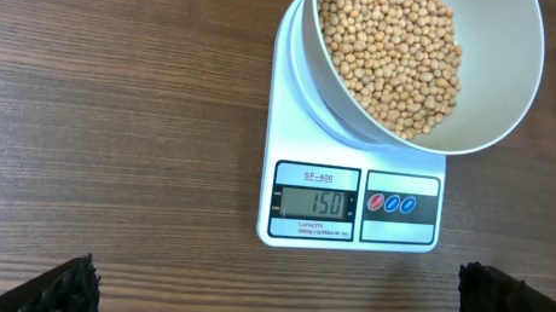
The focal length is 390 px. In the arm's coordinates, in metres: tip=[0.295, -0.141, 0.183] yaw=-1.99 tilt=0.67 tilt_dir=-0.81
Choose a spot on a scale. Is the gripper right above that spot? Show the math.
Scale: pixel (290, 107)
Spot straight below the gripper: (207, 230)
Gap right in the image ≈ 0.053 m
Gap up in the image ≈ 0.088 m
Image right, in the arm's axes = (cos(yaw), sin(yaw)) = (cos(-1.99), sin(-1.99)) = (-0.407, -0.913)
Image up, in the arm's axes = (-sin(yaw), cos(yaw)) = (0.913, -0.407)
Move = gap right * image right + gap up * image up = 0.053 * (-0.407, -0.913) + 0.088 * (0.913, -0.407) = (0.059, -0.084) m
Goal = tip + move = (0.295, -0.141) + (0.059, -0.084) = (0.354, -0.225) m
Distance to move = sqrt(0.059^2 + (-0.084)^2) = 0.103 m
Lined up (within 0.02 m)? 0.103 >= 0.02, so no
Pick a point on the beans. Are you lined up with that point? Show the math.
Beans: pixel (392, 34)
Spot straight below the gripper: (207, 230)
Gap right in the image ≈ 0.117 m
Gap up in the image ≈ 0.139 m
Image right, in the arm's axes = (cos(yaw), sin(yaw)) = (cos(-1.99), sin(-1.99)) = (-0.407, -0.913)
Image up, in the arm's axes = (-sin(yaw), cos(yaw)) = (0.913, -0.407)
Move = gap right * image right + gap up * image up = 0.117 * (-0.407, -0.913) + 0.139 * (0.913, -0.407) = (0.079, -0.163) m
Goal = tip + move = (0.295, -0.141) + (0.079, -0.163) = (0.374, -0.304) m
Distance to move = sqrt(0.079^2 + (-0.163)^2) = 0.181 m
Lined up (within 0.02 m)? 0.181 >= 0.02, so no
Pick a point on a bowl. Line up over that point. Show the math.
Bowl: pixel (505, 34)
Spot straight below the gripper: (207, 230)
Gap right in the image ≈ 0.196 m
Gap up in the image ≈ 0.141 m
Image right, in the arm's axes = (cos(yaw), sin(yaw)) = (cos(-1.99), sin(-1.99)) = (-0.407, -0.913)
Image up, in the arm's axes = (-sin(yaw), cos(yaw)) = (0.913, -0.407)
Move = gap right * image right + gap up * image up = 0.196 * (-0.407, -0.913) + 0.141 * (0.913, -0.407) = (0.049, -0.236) m
Goal = tip + move = (0.295, -0.141) + (0.049, -0.236) = (0.344, -0.377) m
Distance to move = sqrt(0.049^2 + (-0.236)^2) = 0.241 m
Lined up to begin with (within 0.02 m)? 0.241 >= 0.02, so no
